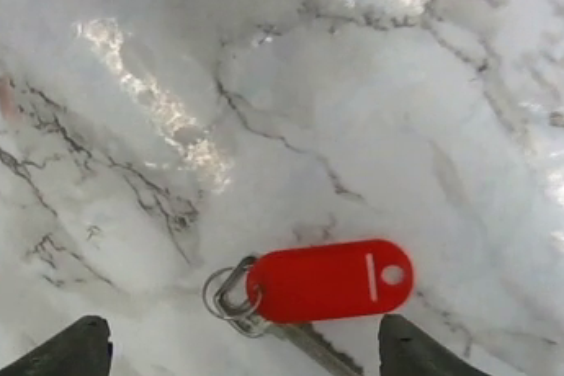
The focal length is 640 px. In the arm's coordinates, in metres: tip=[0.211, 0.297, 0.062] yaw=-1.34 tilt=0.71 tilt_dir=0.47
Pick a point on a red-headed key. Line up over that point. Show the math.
Red-headed key: pixel (352, 278)
Going straight down, the gripper lands at: (274, 286)
Error right in the picture ≈ 0.022 m
Error up in the picture ≈ 0.003 m
Picture right, in the arm's axes = (cos(yaw), sin(yaw)) = (cos(-1.34), sin(-1.34)) = (0.229, -0.973)
Picture up, in the arm's axes = (-sin(yaw), cos(yaw)) = (0.973, 0.229)
Move = error right × picture right + error up × picture up = 0.022 × (0.229, -0.973) + 0.003 × (0.973, 0.229) = (0.008, -0.021) m
Target = tip + move = (0.211, 0.297) + (0.008, -0.021) = (0.219, 0.276) m
Distance to move = √(0.008² + (-0.021)²) = 0.022 m
Lined up to begin with (within 0.02 m)? 0.022 ≥ 0.02, so no
